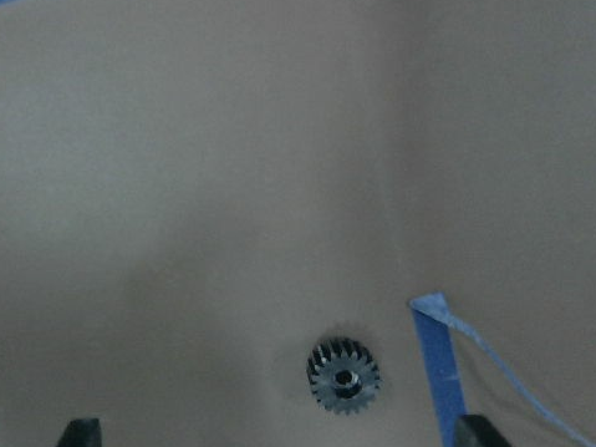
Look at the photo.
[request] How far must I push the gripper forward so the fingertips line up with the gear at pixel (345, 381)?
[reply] In the gripper's forward direction, the gap from the tips to the gear at pixel (345, 381) measures 2.4 cm.
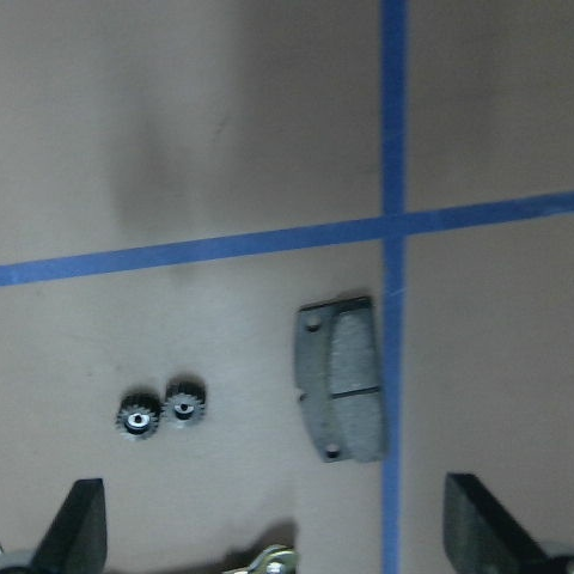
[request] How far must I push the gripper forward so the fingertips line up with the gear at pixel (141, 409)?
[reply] In the gripper's forward direction, the gap from the tips to the gear at pixel (141, 409) measures 11.1 cm.
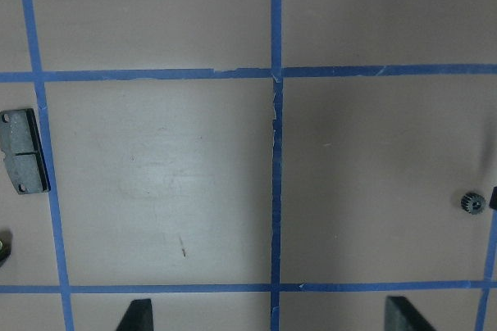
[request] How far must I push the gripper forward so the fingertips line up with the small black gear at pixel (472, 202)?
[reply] In the gripper's forward direction, the gap from the tips to the small black gear at pixel (472, 202) measures 25.0 cm.
